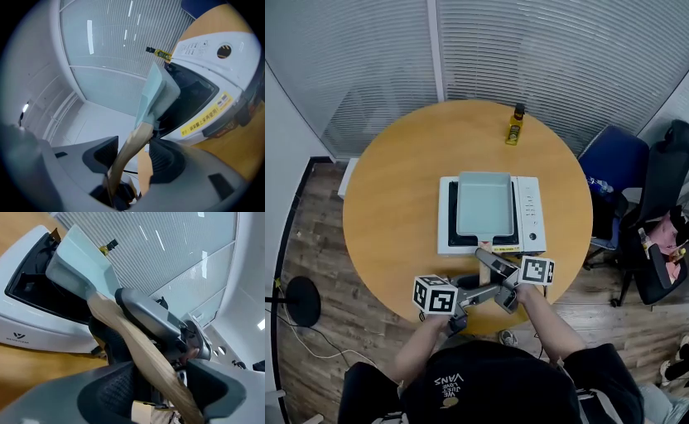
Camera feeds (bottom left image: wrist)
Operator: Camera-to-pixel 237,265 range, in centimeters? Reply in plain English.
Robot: That's 113.3 cm.
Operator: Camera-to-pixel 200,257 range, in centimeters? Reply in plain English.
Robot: That's 91.4 cm.
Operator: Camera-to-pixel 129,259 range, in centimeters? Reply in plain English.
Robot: That's 81.2 cm.
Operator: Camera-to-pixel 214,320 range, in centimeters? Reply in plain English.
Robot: That's 324.7 cm.
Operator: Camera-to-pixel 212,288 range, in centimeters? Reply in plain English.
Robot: That's 147.3 cm.
